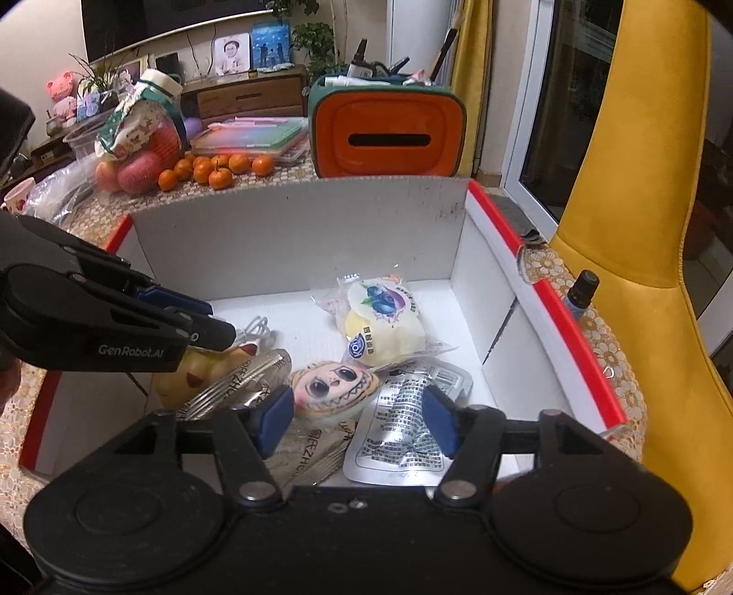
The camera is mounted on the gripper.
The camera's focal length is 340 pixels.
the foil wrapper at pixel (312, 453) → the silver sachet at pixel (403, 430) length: 6.0 cm.
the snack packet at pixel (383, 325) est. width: 5.9 cm.
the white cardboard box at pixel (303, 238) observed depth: 26.8 cm.
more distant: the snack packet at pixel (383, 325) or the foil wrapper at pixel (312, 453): The snack packet.
